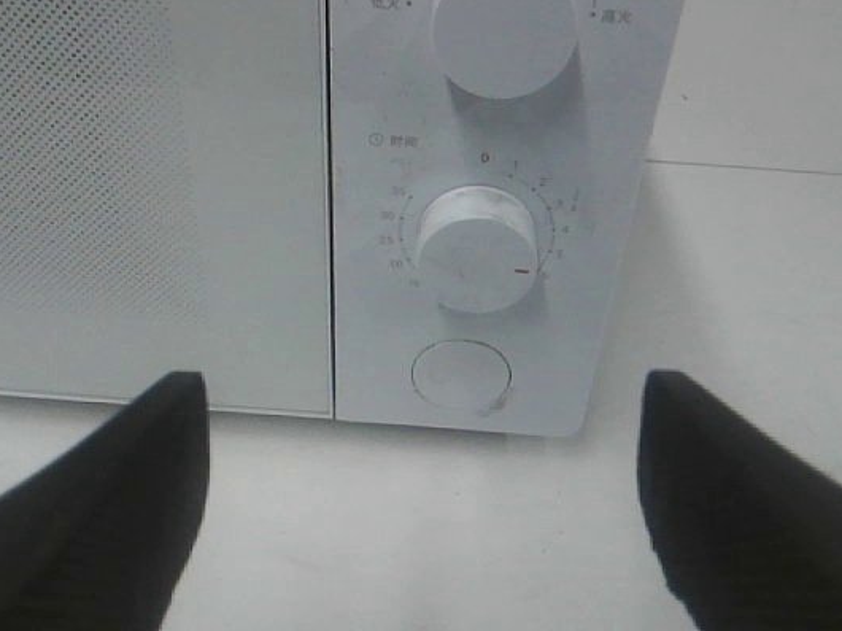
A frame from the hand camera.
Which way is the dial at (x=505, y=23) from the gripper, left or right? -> Right!
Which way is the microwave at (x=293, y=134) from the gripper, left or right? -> Left!
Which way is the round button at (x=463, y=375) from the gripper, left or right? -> Right!
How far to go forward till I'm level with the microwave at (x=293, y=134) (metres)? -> Roughly 0.130 metres ahead of the tips.
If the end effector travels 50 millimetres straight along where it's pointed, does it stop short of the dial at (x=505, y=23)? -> yes
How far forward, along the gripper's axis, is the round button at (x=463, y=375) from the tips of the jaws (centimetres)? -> Approx. 14.6 centimetres.
